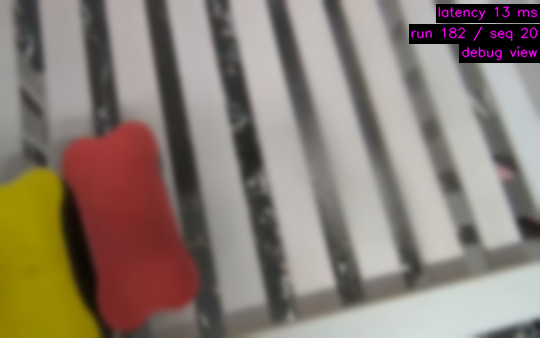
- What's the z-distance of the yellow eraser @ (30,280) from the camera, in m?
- Close to 0.114 meters.
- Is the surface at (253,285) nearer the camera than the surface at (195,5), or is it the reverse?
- Going with the surface at (253,285).
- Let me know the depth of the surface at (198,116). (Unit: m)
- Maybe 0.158 meters.
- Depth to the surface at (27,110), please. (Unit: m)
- Its depth is about 0.156 meters.
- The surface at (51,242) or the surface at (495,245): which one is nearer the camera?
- The surface at (51,242), by the look of it.
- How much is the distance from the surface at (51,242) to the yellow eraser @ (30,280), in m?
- I'd say 0.014 meters.
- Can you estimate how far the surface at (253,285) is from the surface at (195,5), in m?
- About 0.127 meters, straight-line.
